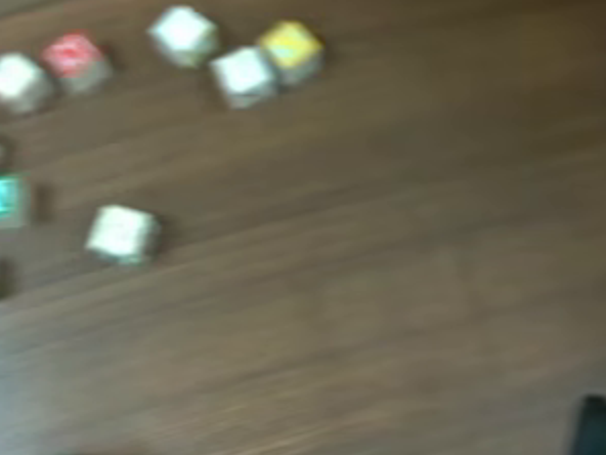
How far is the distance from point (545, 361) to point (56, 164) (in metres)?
0.37

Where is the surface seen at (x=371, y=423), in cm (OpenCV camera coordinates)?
(4.3, 12.5, 44.3)

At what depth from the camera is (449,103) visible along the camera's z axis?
1.665ft

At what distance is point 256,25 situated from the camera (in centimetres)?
52.6

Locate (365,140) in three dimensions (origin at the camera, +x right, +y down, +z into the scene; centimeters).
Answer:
(4.6, -6.6, 49.8)

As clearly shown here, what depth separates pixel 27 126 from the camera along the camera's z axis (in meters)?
0.50

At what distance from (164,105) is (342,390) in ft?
0.81

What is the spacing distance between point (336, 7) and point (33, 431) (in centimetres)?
38.7

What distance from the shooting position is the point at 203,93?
508mm

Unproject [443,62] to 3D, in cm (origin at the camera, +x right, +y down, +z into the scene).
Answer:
(10.8, -12.9, 51.7)

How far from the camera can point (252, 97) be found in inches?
19.52

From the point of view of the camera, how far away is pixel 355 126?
1.645 feet

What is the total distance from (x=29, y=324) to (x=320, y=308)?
8.00 inches

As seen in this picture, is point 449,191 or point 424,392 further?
point 449,191

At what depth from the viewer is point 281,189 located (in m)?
0.49

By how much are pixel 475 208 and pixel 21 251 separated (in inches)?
12.97

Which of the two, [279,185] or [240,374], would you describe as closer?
[240,374]

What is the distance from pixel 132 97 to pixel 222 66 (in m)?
0.08

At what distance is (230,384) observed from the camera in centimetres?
44.8

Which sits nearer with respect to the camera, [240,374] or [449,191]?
[240,374]

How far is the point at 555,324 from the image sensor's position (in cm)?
46.2
